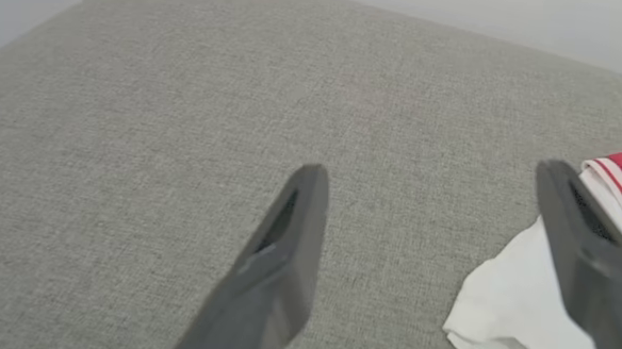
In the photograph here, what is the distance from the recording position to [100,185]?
270 millimetres

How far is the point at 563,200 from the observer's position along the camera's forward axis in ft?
0.274

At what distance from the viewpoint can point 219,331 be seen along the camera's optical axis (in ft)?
0.245

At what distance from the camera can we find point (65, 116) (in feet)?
1.009

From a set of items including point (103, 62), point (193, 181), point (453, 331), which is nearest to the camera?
point (453, 331)

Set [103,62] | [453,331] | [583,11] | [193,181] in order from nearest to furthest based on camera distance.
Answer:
[453,331] < [193,181] < [103,62] < [583,11]

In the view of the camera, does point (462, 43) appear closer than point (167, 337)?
No

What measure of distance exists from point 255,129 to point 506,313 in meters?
0.162

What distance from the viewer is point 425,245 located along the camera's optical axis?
0.242 metres

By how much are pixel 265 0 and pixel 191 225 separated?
0.816 ft

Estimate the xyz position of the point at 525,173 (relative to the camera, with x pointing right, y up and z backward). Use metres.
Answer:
(0.116, -0.001, -0.276)

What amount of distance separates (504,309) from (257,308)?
0.540ft

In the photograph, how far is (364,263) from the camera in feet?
0.773

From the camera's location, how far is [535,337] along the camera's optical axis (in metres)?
0.205

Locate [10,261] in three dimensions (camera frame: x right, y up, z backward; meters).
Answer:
(-0.115, -0.032, -0.240)

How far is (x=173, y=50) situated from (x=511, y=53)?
0.244 meters

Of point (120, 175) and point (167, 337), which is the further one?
point (120, 175)

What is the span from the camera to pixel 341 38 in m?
0.388

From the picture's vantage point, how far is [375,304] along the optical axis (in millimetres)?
223

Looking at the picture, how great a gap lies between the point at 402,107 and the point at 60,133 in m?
0.180

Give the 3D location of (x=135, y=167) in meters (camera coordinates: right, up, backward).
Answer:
(-0.082, 0.005, -0.278)

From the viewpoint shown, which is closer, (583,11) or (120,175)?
(120,175)

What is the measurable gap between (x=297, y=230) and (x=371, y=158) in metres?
0.198
